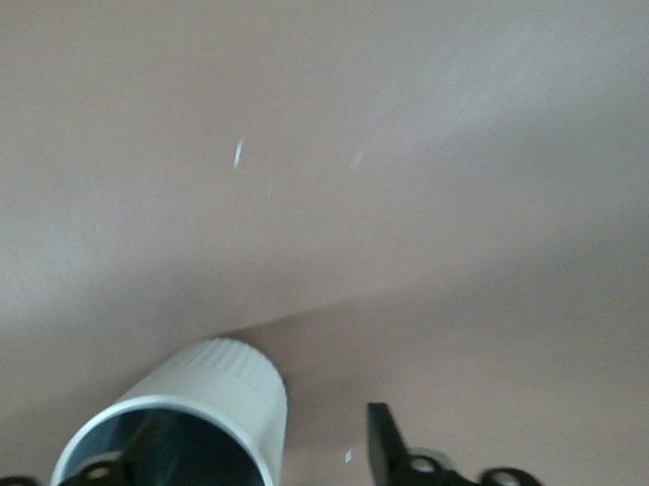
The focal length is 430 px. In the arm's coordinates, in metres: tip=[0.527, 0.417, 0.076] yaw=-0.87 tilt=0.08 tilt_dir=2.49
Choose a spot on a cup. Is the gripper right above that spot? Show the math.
Cup: pixel (230, 405)
Going straight down, the gripper lands at: (272, 419)
Error right in the picture ≈ -0.015 m
Error up in the picture ≈ 0.006 m
Picture right, in the arm's axes = (cos(yaw), sin(yaw)) = (cos(-0.87), sin(-0.87)) = (0.645, -0.764)
Picture up, in the arm's axes = (-sin(yaw), cos(yaw)) = (0.764, 0.645)
Move = error right · picture right + error up · picture up = -0.015 · (0.645, -0.764) + 0.006 · (0.764, 0.645) = (-0.005, 0.015) m
New position = tip + move = (0.527, 0.417) + (-0.005, 0.015) = (0.522, 0.432) m
Distance to move = √((-0.005)² + 0.015²) = 0.016 m
Lined up (within 0.02 m)? 0.016 < 0.02, so yes
